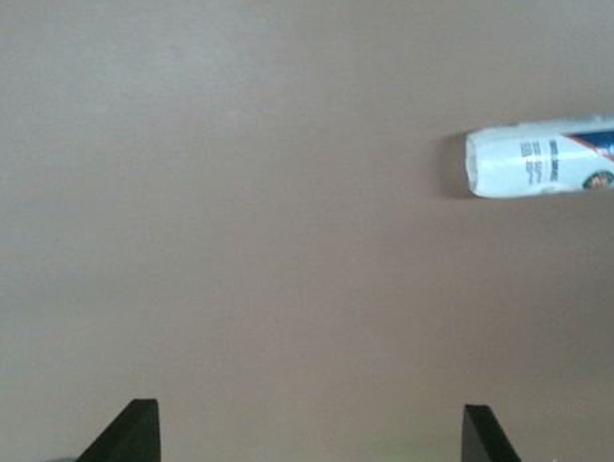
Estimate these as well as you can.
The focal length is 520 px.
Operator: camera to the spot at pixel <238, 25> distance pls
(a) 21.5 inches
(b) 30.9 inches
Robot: a
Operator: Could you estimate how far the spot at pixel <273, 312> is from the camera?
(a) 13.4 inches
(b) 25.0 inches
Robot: b
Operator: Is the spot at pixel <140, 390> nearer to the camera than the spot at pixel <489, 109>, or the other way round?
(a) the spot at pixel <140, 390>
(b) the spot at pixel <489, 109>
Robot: b
